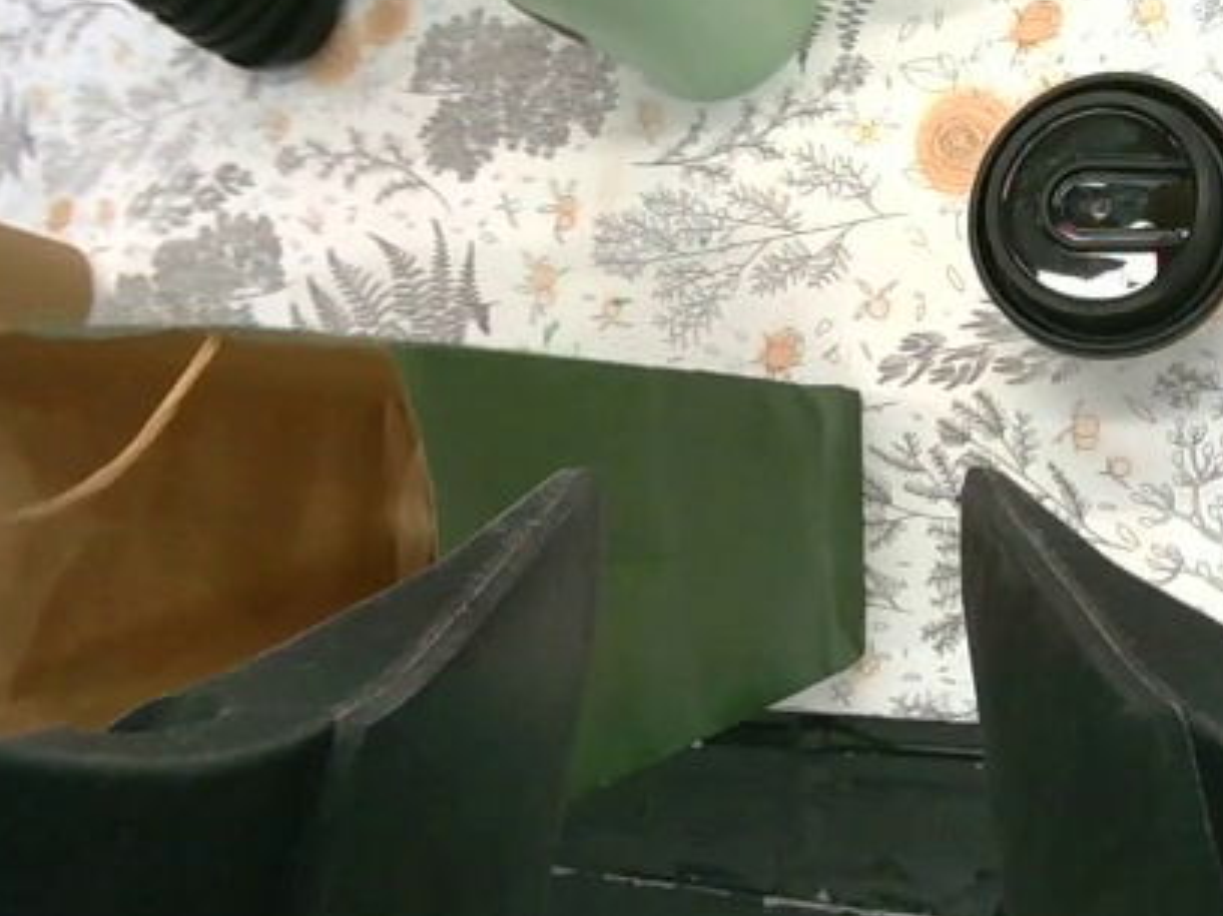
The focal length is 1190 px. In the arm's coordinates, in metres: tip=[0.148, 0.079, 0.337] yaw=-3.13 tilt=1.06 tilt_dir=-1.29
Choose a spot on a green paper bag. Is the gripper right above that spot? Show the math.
Green paper bag: pixel (731, 473)
Going straight down, the gripper lands at: (1158, 502)
Gap right in the image ~ -0.117 m
Gap up in the image ~ 0.009 m
Image right, in the arm's axes = (cos(yaw), sin(yaw)) = (cos(-3.13), sin(-3.13)) = (-1.000, -0.012)
Image up, in the arm's axes = (-sin(yaw), cos(yaw)) = (0.012, -1.000)
Move = gap right * image right + gap up * image up = -0.117 * (-1.000, -0.012) + 0.009 * (0.012, -1.000) = (0.117, -0.008) m
Target = tip + move = (0.148, 0.079) + (0.117, -0.008) = (0.265, 0.071) m
Distance to move = sqrt(0.117**2 + (-0.008)**2) = 0.117 m
Lined up (within 0.02 m)? 0.117 >= 0.02, so no
